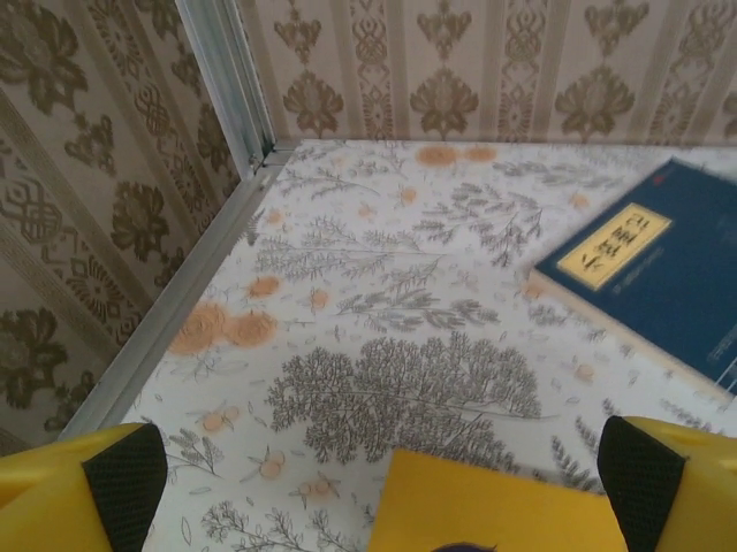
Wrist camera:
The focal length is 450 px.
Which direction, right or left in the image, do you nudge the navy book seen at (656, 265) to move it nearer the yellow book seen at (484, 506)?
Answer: Left
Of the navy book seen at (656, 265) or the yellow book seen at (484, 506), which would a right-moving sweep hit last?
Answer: The navy book
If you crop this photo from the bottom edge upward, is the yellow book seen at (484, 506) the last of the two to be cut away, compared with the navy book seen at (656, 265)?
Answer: No
